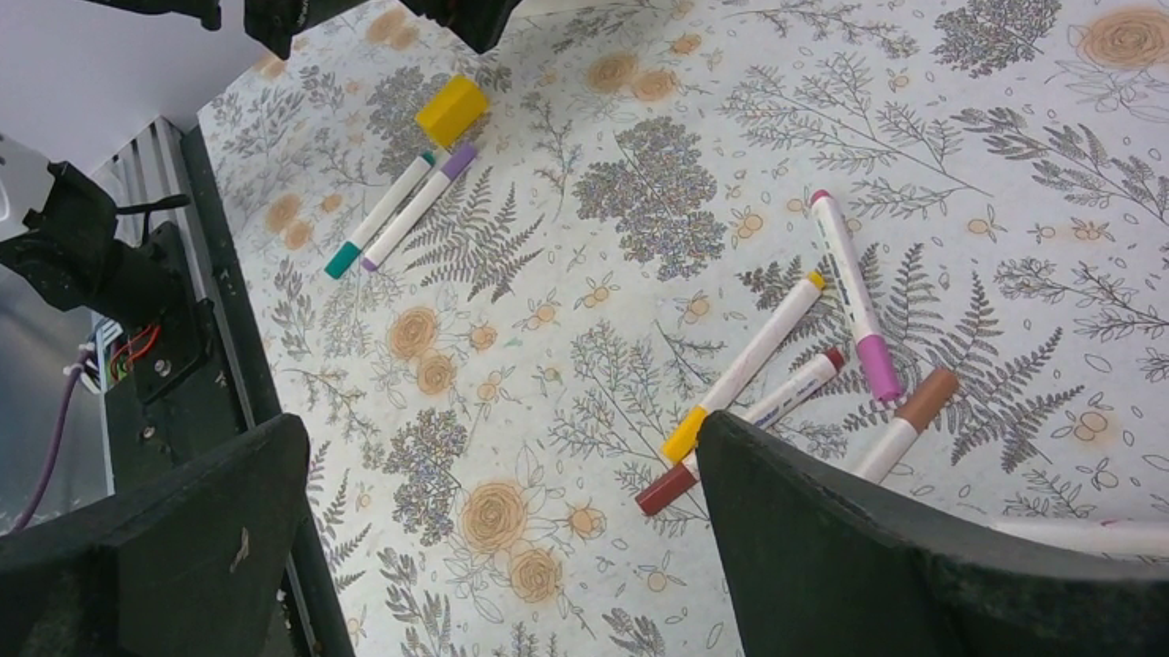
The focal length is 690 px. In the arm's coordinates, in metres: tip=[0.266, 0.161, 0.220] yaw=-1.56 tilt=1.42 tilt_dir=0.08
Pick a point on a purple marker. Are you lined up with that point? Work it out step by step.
Purple marker: pixel (458, 161)
Going straight down, the gripper lands at: (707, 592)
Offset right in the image ≈ -0.137 m
Offset up in the image ≈ 0.321 m
Image right, in the arm's axes = (cos(yaw), sin(yaw)) = (cos(-1.56), sin(-1.56)) = (0.011, -1.000)
Image up, in the arm's axes = (-sin(yaw), cos(yaw)) = (1.000, 0.011)
Move = offset right · image right + offset up · image up = -0.137 · (0.011, -1.000) + 0.321 · (1.000, 0.011) = (0.319, 0.141) m
Target = tip + move = (0.266, 0.161) + (0.319, 0.141) = (0.585, 0.302) m
Distance to move = √(0.319² + 0.141²) = 0.349 m
Lined up (within 0.02 m)? 0.349 ≥ 0.02, so no
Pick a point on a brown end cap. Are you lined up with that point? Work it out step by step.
Brown end cap: pixel (920, 409)
Going straight down, the gripper lands at: (707, 592)
Offset right in the image ≈ 0.107 m
Offset up in the image ≈ 0.067 m
Image right, in the arm's axes = (cos(yaw), sin(yaw)) = (cos(-1.56), sin(-1.56)) = (0.011, -1.000)
Image up, in the arm's axes = (-sin(yaw), cos(yaw)) = (1.000, 0.011)
Move = offset right · image right + offset up · image up = 0.107 · (0.011, -1.000) + 0.067 · (1.000, 0.011) = (0.068, -0.106) m
Target = tip + move = (0.266, 0.161) + (0.068, -0.106) = (0.334, 0.055) m
Distance to move = √(0.068² + (-0.106)²) = 0.126 m
Lined up (within 0.02 m)? 0.126 ≥ 0.02, so no
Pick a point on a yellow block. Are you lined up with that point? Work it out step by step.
Yellow block: pixel (458, 105)
Going straight down, the gripper lands at: (707, 592)
Offset right in the image ≈ -0.128 m
Offset up in the image ≈ 0.361 m
Image right, in the arm's axes = (cos(yaw), sin(yaw)) = (cos(-1.56), sin(-1.56)) = (0.011, -1.000)
Image up, in the arm's axes = (-sin(yaw), cos(yaw)) = (1.000, 0.011)
Move = offset right · image right + offset up · image up = -0.128 · (0.011, -1.000) + 0.361 · (1.000, 0.011) = (0.360, 0.132) m
Target = tip + move = (0.266, 0.161) + (0.360, 0.132) = (0.626, 0.293) m
Distance to move = √(0.360² + 0.132²) = 0.383 m
Lined up (within 0.02 m)? 0.383 ≥ 0.02, so no
